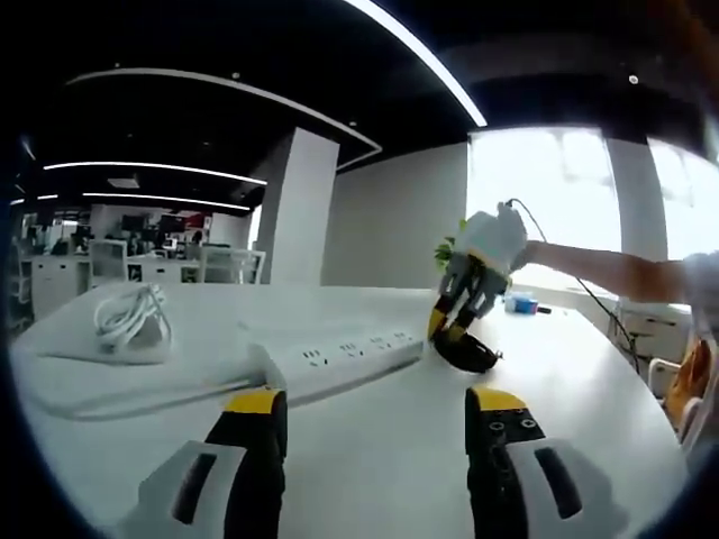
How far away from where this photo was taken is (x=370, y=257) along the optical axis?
3115 millimetres

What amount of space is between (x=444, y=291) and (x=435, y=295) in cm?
91.8

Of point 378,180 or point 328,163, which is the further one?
point 378,180

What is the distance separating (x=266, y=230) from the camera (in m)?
2.547

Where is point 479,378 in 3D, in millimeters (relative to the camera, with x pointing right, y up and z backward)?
(128, -114, -243)

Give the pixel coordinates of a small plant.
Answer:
[449,248]

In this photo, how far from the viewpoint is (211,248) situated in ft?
3.902

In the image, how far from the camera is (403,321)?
52.4cm

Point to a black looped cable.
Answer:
[466,353]

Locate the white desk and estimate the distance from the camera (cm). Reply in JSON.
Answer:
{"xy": [371, 472], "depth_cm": 10.5}

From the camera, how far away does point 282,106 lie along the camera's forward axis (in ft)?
6.883

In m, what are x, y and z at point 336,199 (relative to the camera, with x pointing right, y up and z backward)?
(-0.541, 1.321, -3.601)

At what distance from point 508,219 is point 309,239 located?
2.673m

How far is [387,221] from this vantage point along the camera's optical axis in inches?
116.63

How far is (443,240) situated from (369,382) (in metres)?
2.447

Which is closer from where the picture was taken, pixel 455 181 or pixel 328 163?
pixel 455 181

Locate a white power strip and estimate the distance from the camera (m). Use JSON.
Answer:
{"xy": [338, 357], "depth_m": 0.217}

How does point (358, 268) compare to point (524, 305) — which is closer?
point (524, 305)

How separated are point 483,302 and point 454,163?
2646 millimetres

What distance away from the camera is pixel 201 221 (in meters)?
3.938

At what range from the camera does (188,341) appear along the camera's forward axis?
229 mm
